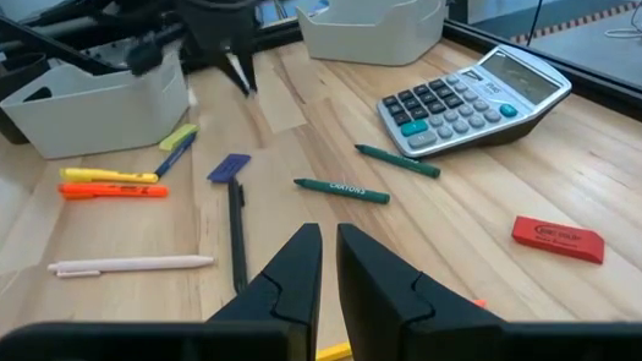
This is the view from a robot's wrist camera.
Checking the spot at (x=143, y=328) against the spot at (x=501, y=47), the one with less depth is the spot at (x=143, y=328).
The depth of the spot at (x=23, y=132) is eighteen inches.
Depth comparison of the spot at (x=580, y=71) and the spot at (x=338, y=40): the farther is the spot at (x=338, y=40).
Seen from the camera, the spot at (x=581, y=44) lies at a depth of one hundred seven inches.
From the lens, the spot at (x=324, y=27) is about twenty-two inches away.
